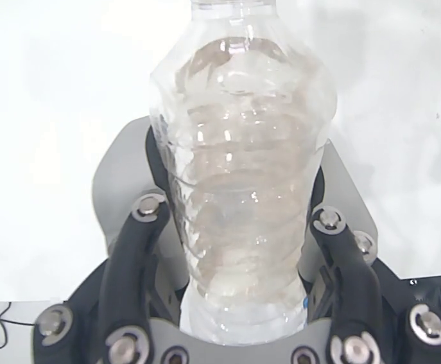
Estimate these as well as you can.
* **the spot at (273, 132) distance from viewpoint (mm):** 93
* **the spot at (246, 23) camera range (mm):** 89
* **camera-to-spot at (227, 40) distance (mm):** 89
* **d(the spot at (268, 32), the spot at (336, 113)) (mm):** 87
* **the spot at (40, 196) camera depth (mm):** 203
